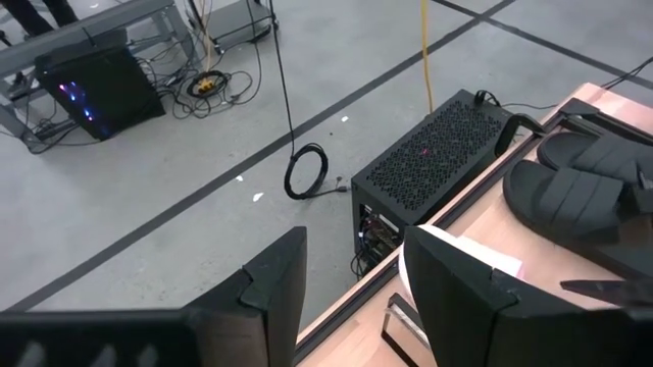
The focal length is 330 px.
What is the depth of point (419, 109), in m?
2.02
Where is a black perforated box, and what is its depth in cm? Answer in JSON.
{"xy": [413, 178], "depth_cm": 100.1}
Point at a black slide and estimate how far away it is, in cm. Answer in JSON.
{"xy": [608, 156], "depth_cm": 42.6}
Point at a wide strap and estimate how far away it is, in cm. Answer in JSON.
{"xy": [576, 202], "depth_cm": 39.6}
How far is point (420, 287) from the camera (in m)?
0.09
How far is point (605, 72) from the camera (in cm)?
210.1
